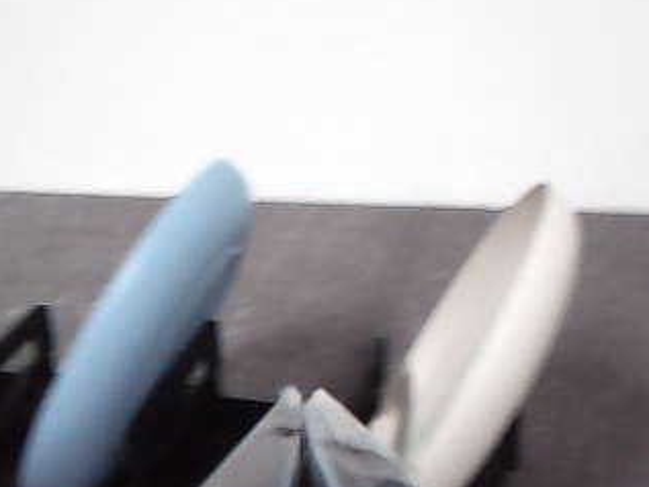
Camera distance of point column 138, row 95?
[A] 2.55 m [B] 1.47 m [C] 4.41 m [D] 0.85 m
[D] 0.85 m
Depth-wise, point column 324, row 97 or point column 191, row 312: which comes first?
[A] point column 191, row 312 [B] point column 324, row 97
[A] point column 191, row 312
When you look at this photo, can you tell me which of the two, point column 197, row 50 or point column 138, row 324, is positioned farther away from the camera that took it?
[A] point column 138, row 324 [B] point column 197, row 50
[B] point column 197, row 50
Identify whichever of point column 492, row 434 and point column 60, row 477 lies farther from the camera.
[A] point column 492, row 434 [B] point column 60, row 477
[B] point column 60, row 477
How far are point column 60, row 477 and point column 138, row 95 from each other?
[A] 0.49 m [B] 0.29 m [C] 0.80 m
[A] 0.49 m
